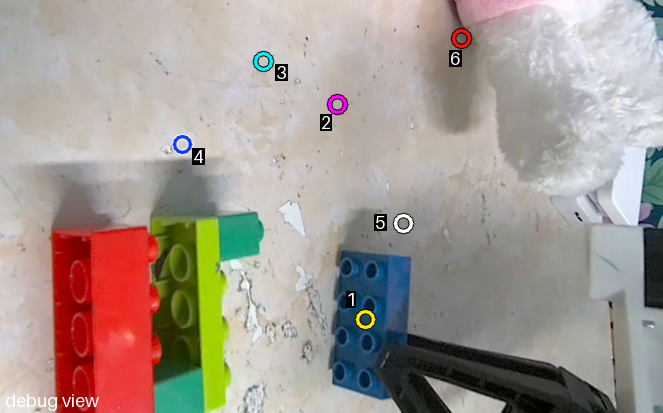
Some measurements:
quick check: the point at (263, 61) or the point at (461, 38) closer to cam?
Going with the point at (263, 61).
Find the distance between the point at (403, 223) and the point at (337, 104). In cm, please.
Estimated: 8.7 centimeters.
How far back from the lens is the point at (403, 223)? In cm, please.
That's 35.0 centimeters.
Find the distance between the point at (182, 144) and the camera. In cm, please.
Approximately 23.2 centimeters.
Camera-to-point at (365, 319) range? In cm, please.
29.1 centimeters or so.
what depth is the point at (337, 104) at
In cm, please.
30.3 centimeters from the camera.
